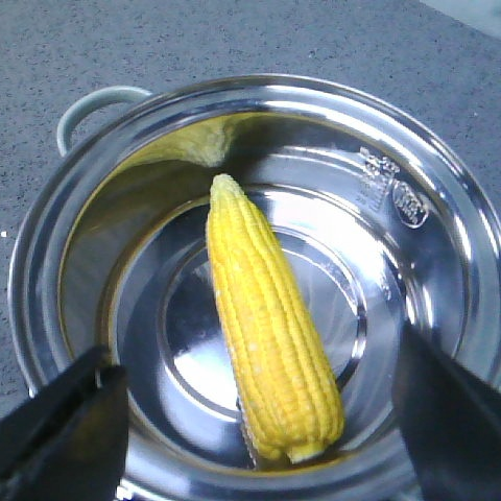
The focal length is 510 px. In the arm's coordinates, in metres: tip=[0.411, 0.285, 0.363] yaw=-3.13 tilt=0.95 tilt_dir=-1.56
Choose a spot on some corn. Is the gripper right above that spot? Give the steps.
Corn: at (286, 385)
Spot straight below the gripper: (260, 471)
Gap right in the picture ≈ 0.014 m
Gap up in the picture ≈ 0.044 m
Picture right, in the arm's axes = (cos(yaw), sin(yaw)) = (cos(-3.13), sin(-3.13)) = (-1.000, -0.012)
Picture up, in the arm's axes = (-sin(yaw), cos(yaw)) = (0.012, -1.000)
Move = gap right × picture right + gap up × picture up = 0.014 × (-1.000, -0.012) + 0.044 × (0.012, -1.000) = (-0.013, -0.044) m
Goal = tip + move = (0.411, 0.285) + (-0.013, -0.044) = (0.398, 0.241) m
Distance to move = √((-0.013)² + (-0.044)²) = 0.046 m
Lined up (within 0.02 m)? 0.046 ≥ 0.02, so no
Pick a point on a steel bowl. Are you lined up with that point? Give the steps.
Steel bowl: at (388, 230)
Spot straight below the gripper: (260, 471)
Gap right in the picture ≈ 0.083 m
Gap up in the picture ≈ 0.141 m
Picture right, in the arm's axes = (cos(yaw), sin(yaw)) = (cos(-3.13), sin(-3.13)) = (-1.000, -0.012)
Picture up, in the arm's axes = (-sin(yaw), cos(yaw)) = (0.012, -1.000)
Move = gap right × picture right + gap up × picture up = 0.083 × (-1.000, -0.012) + 0.141 × (0.012, -1.000) = (-0.081, -0.142) m
Goal = tip + move = (0.411, 0.285) + (-0.081, -0.142) = (0.330, 0.143) m
Distance to move = √((-0.081)² + (-0.142)²) = 0.163 m
Lined up (within 0.02 m)? 0.163 ≥ 0.02, so no
